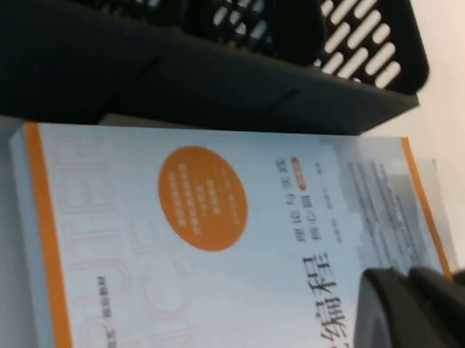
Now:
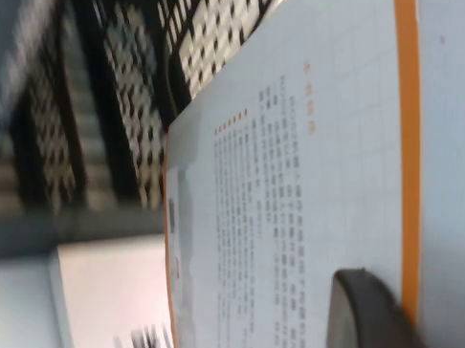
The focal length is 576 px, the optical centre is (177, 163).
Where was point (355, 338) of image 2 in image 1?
on the gripper
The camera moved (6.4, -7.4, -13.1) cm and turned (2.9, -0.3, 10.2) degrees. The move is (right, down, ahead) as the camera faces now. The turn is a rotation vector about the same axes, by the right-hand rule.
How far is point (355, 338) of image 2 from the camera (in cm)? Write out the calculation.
Same point in image 1: it moves with the camera, so can't triangulate
Depth by eye ≈ 8.8 cm
